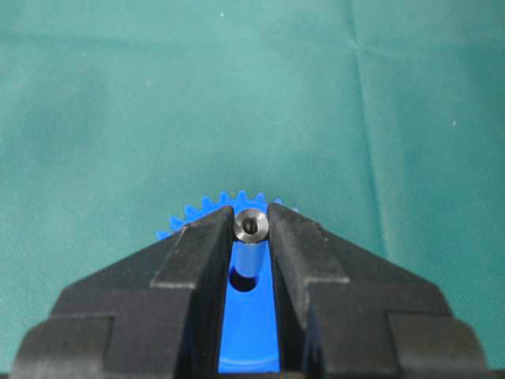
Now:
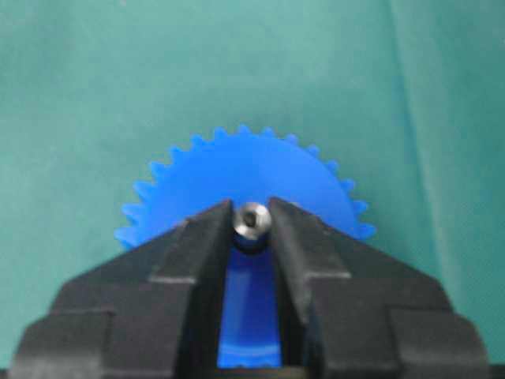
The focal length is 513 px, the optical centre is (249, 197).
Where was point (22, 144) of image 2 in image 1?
[66, 194]
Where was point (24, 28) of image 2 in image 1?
[70, 101]
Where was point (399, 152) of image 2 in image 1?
[364, 209]
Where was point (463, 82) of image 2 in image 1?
[417, 154]
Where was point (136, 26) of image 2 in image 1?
[158, 102]
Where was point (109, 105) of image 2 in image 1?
[135, 165]
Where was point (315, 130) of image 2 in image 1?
[297, 189]
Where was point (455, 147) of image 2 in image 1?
[408, 206]
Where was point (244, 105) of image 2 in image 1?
[242, 168]
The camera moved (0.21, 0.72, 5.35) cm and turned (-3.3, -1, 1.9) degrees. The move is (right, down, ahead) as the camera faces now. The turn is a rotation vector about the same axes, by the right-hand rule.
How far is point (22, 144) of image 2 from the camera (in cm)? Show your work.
In image 1: (66, 194)
Lens distortion: small
Without the rotation = (66, 194) rotated by (3.3, 1, -1.9) degrees = (75, 170)
Shift in x = 75 - 22 = 53 px
Pixels from centre = 75 - 249 = -174 px
Depth = (focal length * move right - pixels from centre * move ahead) / shift = (513 * 0.21 - (-174) * 5.35) / 53 = (107.73 - (-930.9)) / 53 = 1038.63 / 53 = 19.6 cm
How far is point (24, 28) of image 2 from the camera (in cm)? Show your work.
In image 1: (70, 101)
Lens distortion: small
Without the rotation = (70, 101) rotated by (3.3, 1, -1.9) degrees = (74, 77)
Shift in x = 74 - 24 = 50 px
Pixels from centre = 74 - 249 = -175 px
Depth = (focal length * move right - pixels from centre * move ahead) / shift = (513 * 0.21 - (-175) * 5.35) / 50 = (107.73 - (-936.25)) / 50 = 1043.98 / 50 = 20.9 cm
